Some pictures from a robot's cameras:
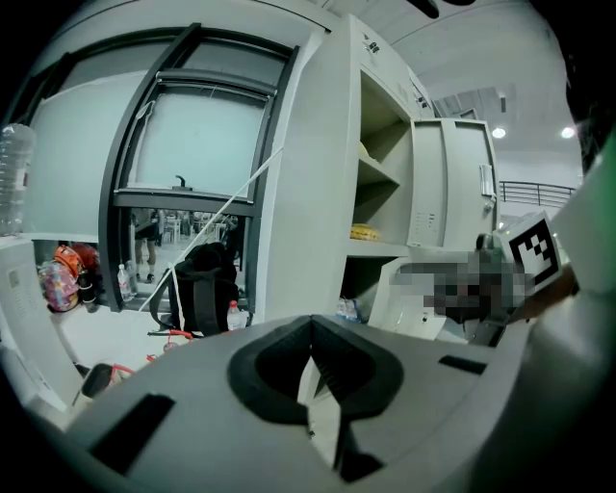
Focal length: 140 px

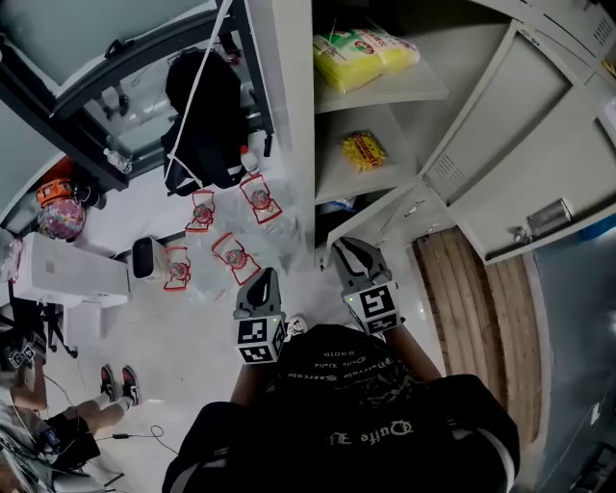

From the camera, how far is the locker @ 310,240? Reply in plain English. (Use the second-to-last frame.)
The locker @ 310,240 has a depth from the camera of 0.301 m.
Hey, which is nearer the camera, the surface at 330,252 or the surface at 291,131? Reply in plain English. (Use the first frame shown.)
For the surface at 330,252 versus the surface at 291,131, closer to the camera is the surface at 330,252.
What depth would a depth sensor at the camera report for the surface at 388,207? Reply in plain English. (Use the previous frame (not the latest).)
Seen from the camera, the surface at 388,207 lies at a depth of 0.441 m.
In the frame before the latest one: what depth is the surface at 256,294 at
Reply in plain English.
In camera coordinates, the surface at 256,294 has a depth of 0.861 m.
